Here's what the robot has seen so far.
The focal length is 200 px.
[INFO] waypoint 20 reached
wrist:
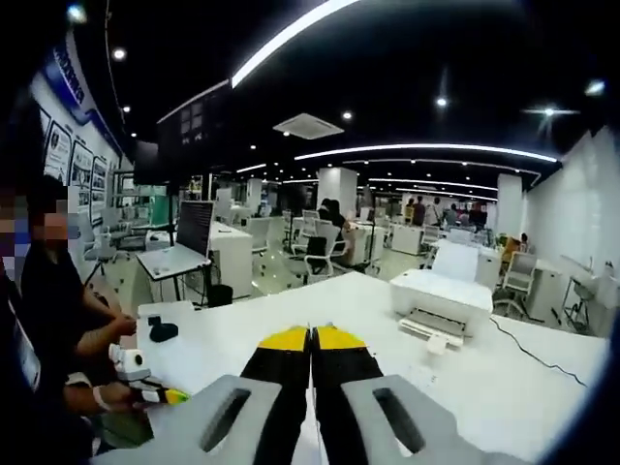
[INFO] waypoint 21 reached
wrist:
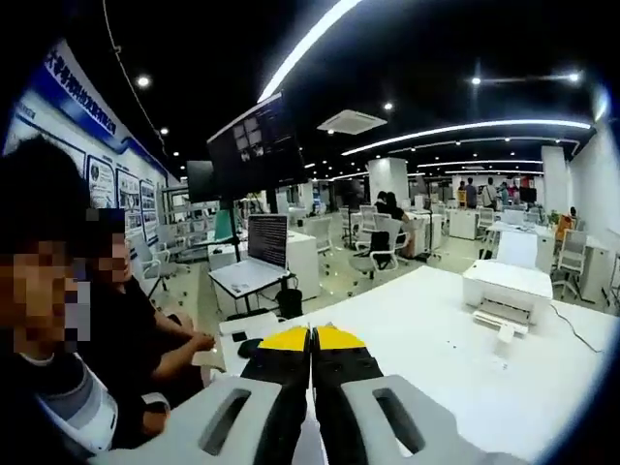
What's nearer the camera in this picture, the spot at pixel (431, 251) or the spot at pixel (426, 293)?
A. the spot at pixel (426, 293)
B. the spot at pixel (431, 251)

A

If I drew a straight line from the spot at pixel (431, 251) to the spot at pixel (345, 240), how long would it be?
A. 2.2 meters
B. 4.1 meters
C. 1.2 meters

A

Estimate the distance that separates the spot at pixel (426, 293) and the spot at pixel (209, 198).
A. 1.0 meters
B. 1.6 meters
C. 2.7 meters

B

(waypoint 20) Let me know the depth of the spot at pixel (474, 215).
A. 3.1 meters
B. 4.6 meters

B

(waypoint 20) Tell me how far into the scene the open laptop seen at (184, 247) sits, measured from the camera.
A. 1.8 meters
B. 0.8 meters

B

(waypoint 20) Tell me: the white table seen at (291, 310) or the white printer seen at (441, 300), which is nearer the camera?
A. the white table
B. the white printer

B

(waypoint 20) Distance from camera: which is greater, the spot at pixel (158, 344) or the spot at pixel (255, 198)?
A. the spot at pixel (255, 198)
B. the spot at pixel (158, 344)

A

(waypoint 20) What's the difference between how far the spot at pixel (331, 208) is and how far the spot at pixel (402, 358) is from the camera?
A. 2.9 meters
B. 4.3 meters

A

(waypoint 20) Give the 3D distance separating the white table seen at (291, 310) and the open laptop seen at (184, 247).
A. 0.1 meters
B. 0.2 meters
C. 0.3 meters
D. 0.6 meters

D

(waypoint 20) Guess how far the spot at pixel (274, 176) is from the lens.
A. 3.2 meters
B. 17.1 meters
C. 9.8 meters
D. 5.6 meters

D

